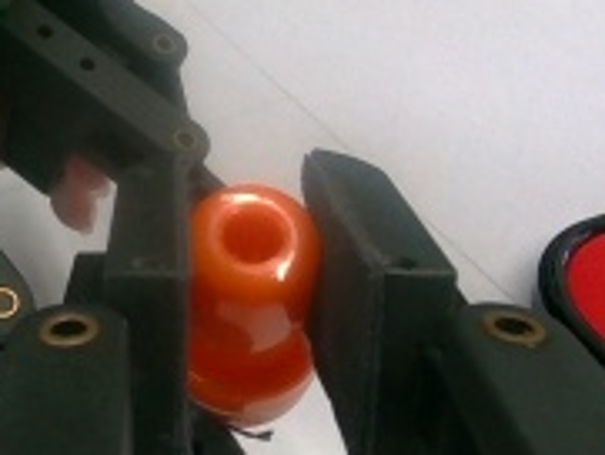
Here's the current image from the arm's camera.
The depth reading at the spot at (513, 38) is 0.332 metres.
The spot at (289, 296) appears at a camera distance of 0.092 metres.
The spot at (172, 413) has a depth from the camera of 0.074 metres.
